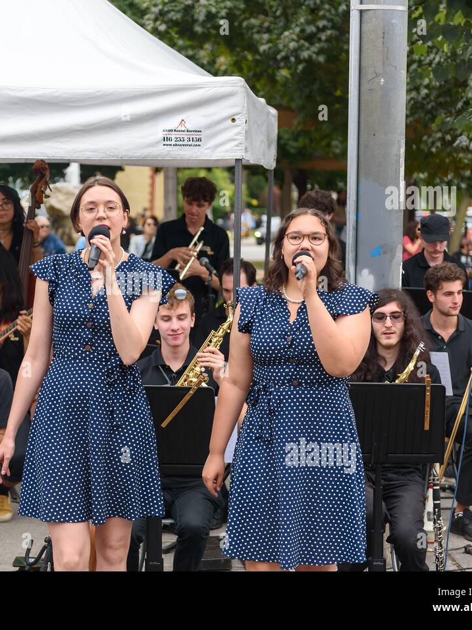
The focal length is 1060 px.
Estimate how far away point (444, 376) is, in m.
5.660
